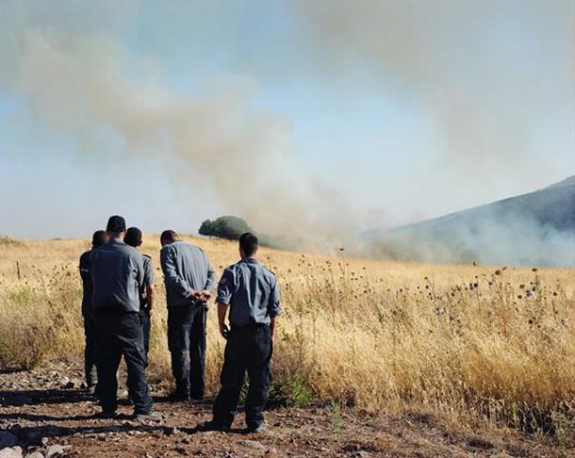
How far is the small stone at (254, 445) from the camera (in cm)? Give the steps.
Edge pixels: (243, 442), (265, 448)
True size ≈ 18.9 cm
Size in the image = √((265 - 243)² + (448 - 442)²) = 23 px
Focal length ≈ 610 px
Distance from the camera = focal length × true size / size in the image = 610 × 18.9 / 23 = 501.3 cm
